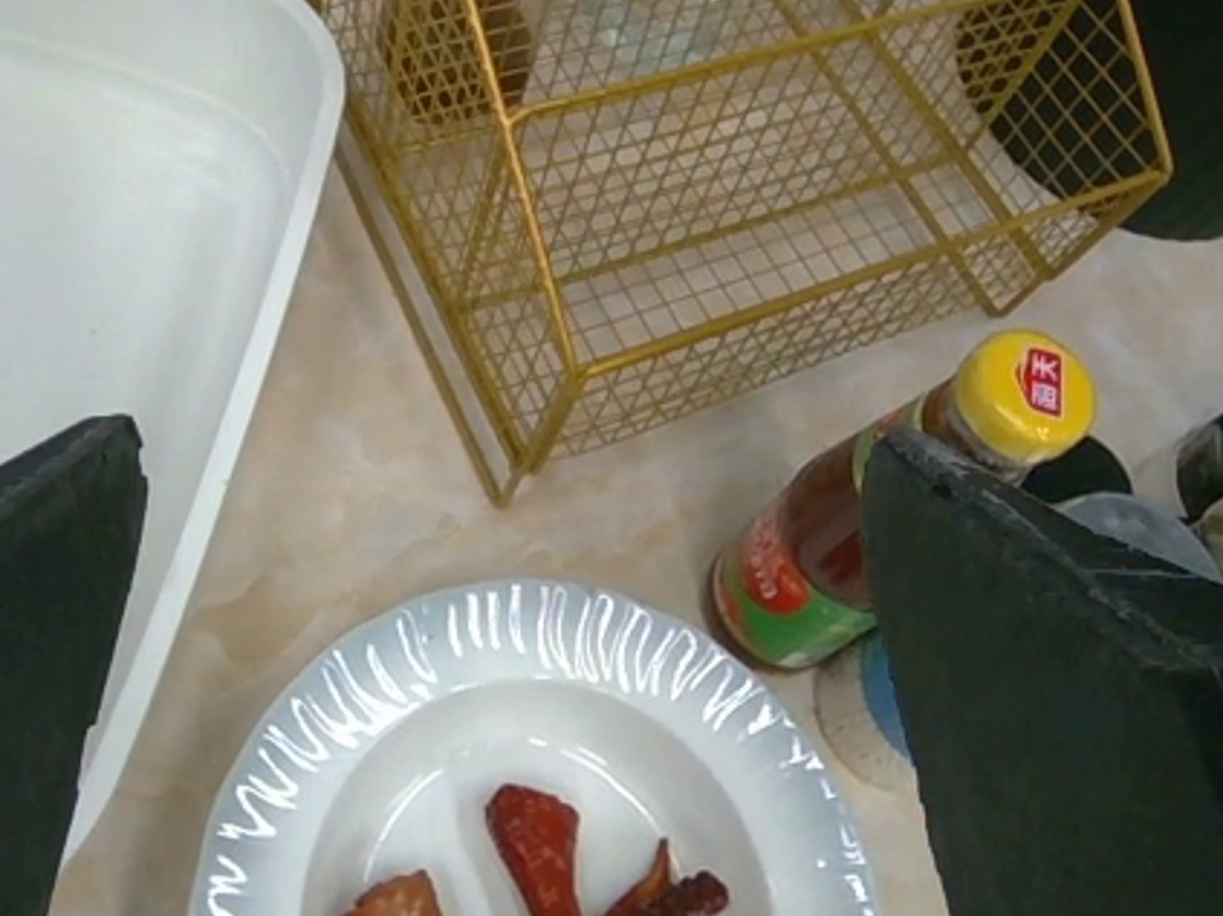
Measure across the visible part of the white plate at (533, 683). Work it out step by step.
Physical span ≈ 19.1 cm
Opposite edges: (226, 784), (831, 784)
Span in pixels = 831 - 226 = 605 px
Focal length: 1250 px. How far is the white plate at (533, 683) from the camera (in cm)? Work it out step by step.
Depth = focal length × physical span / span in pixels = 1250 × 19.1 / 605 = 39.5 cm
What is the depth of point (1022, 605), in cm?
10.3
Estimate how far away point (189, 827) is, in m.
0.40
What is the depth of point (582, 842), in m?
0.41
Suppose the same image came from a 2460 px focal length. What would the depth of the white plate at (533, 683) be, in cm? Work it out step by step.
Depth = focal length × physical span / span in pixels = 2460 × 19.1 / 605 = 77.7 cm
